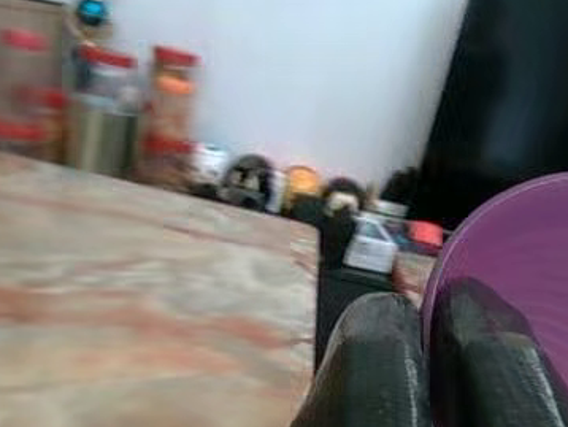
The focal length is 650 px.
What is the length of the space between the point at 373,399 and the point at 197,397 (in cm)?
36.9

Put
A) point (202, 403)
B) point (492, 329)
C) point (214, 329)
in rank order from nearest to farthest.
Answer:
1. point (492, 329)
2. point (202, 403)
3. point (214, 329)

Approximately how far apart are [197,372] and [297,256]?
311 millimetres

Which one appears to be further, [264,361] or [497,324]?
[264,361]

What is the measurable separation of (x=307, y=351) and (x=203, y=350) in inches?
3.23

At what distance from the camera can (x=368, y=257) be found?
3.858 ft

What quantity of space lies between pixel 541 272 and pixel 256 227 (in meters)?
0.708

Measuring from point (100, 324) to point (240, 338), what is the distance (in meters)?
0.102

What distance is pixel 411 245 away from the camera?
1.223 metres

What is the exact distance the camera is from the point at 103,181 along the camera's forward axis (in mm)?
886

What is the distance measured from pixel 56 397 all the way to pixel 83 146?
2.902 ft

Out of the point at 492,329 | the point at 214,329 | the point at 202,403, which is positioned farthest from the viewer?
the point at 214,329

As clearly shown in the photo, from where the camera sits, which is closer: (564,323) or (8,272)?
(564,323)

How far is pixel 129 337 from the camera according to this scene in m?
0.472

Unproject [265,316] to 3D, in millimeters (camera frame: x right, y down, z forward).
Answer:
(-15, 89, 551)

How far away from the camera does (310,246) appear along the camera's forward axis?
2.580 feet

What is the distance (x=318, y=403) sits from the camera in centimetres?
6.7

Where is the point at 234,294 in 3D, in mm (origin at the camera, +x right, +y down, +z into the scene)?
(-44, 74, 582)

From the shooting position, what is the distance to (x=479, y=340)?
0.232ft

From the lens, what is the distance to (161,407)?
39.6cm

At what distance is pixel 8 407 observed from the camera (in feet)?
1.210

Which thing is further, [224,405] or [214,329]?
[214,329]

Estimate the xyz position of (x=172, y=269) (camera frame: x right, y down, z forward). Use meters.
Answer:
(-0.102, 0.053, 0.611)
